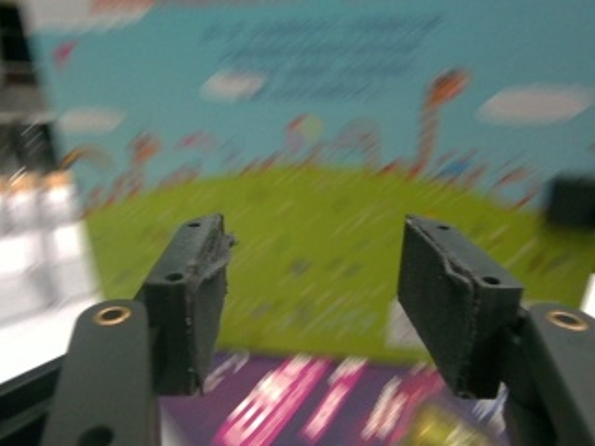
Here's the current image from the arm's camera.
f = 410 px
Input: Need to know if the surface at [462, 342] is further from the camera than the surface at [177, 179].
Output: no
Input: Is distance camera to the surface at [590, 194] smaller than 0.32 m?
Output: yes
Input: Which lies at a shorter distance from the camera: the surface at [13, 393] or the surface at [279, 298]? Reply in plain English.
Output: Of the two, the surface at [13, 393] and the surface at [279, 298], the one nearest the camera is the surface at [13, 393].
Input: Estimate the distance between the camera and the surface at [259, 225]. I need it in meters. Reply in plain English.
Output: The distance between the lens and the surface at [259, 225] is 0.209 m.
